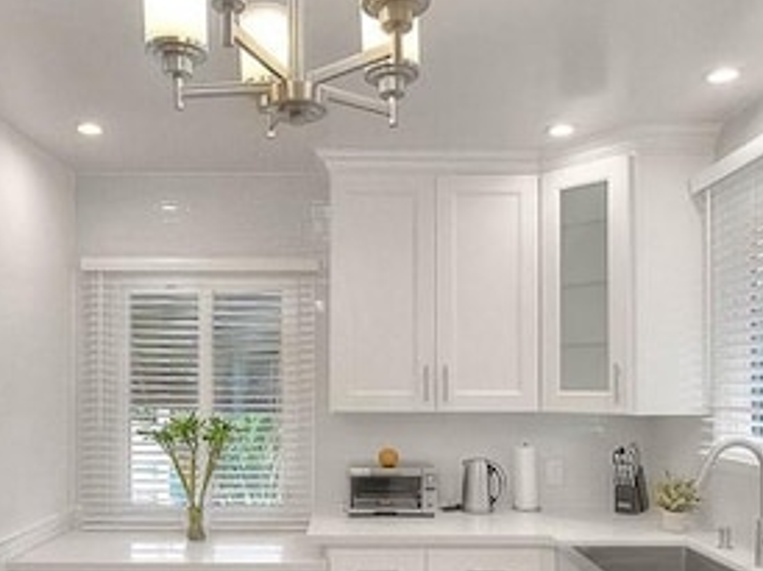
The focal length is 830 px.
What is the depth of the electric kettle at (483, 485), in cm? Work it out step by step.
Endpoints: (483, 457), (483, 513)
Real size ~ 25.7 cm
Apparent size = 513 - 457 = 56 px
Depth = focal length * real size / apparent size = 830 * 25.7 / 56 = 380.9 cm
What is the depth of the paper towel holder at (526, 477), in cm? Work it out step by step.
Endpoints: (525, 442), (526, 512)
Real size ~ 31.8 cm
Apparent size = sqrt((526 - 525)**2 + (512 - 442)**2) = 70 px
Depth = focal length * real size / apparent size = 830 * 31.8 / 70 = 377.1 cm
